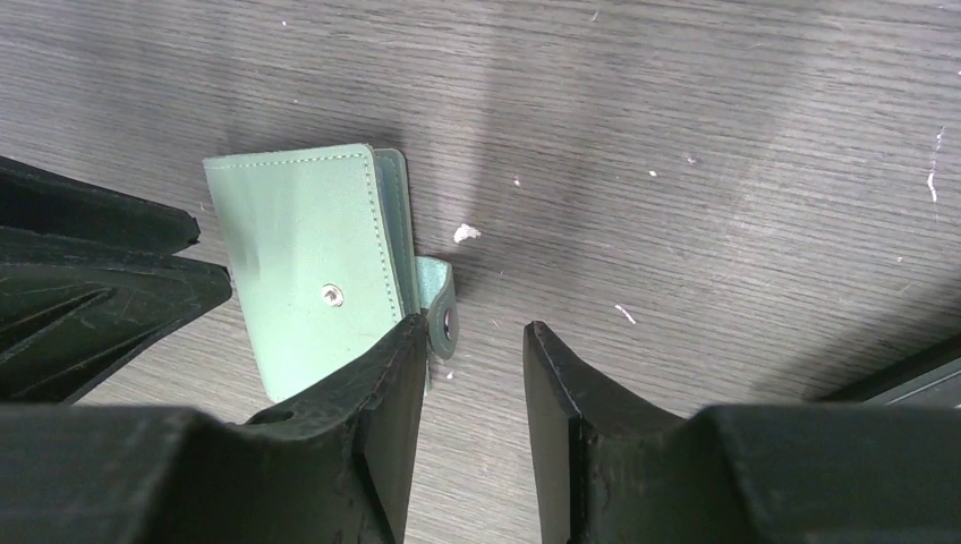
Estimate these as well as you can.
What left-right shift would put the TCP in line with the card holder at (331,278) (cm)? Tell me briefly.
Probably 5.2 cm left.

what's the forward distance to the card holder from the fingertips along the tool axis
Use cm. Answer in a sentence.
I'd say 3.0 cm.

